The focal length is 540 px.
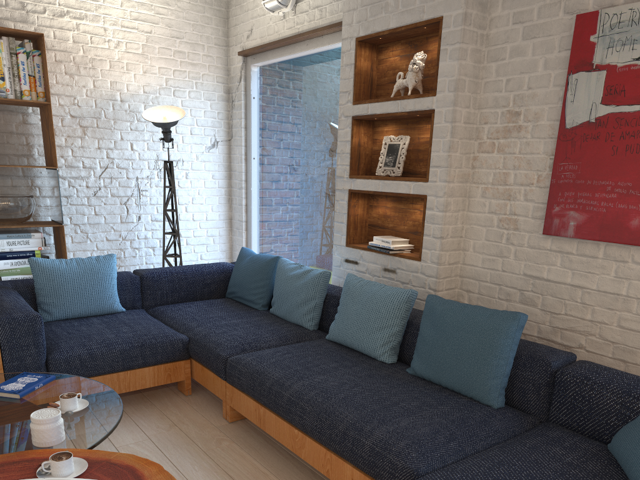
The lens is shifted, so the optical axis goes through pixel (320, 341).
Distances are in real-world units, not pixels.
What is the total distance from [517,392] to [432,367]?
39cm

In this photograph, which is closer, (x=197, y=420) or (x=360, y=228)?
(x=197, y=420)

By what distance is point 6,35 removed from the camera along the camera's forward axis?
12.1ft

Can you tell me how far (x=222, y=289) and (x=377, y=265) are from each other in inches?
53.7

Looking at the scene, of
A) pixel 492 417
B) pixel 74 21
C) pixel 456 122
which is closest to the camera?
pixel 492 417

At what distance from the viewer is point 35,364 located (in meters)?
2.80

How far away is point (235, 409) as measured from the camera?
2.97 metres

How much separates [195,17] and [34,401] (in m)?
3.74

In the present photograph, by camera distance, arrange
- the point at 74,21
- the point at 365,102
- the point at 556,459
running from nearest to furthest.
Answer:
1. the point at 556,459
2. the point at 365,102
3. the point at 74,21

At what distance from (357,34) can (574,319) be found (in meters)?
2.10

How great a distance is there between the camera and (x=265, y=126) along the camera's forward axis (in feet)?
15.4

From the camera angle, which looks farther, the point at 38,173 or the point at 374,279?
the point at 38,173

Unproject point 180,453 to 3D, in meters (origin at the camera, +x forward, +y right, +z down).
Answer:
(2.73, -0.70, 0.56)

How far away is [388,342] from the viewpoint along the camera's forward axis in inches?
112

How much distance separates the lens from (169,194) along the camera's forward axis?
4.49m

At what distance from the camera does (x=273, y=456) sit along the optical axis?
8.95 feet

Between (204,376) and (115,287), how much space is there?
0.96m

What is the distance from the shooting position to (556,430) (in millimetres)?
2194

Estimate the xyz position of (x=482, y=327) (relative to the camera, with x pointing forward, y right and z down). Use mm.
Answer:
(2383, 712, -63)

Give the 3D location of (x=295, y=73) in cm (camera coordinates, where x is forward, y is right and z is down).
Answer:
(424, -19, -209)

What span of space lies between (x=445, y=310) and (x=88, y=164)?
329 centimetres

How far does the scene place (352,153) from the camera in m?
3.47
